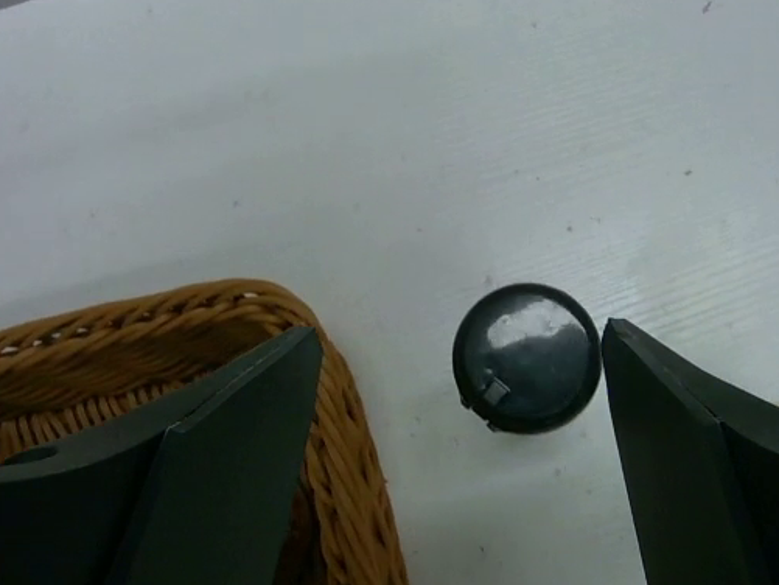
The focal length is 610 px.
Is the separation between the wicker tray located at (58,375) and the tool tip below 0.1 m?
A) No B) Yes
A)

